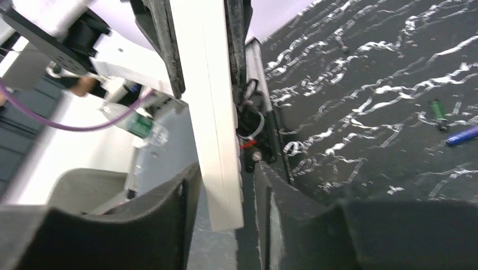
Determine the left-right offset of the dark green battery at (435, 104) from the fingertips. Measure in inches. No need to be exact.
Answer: 10 inches to the right
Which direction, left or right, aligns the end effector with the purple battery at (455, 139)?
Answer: Right
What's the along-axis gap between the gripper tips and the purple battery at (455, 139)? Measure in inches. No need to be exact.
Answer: 4 inches
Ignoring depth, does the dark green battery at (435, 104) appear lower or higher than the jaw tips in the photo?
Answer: Higher
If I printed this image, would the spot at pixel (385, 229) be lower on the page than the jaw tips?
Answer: Yes
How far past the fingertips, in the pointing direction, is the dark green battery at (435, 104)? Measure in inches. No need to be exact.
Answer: 6 inches
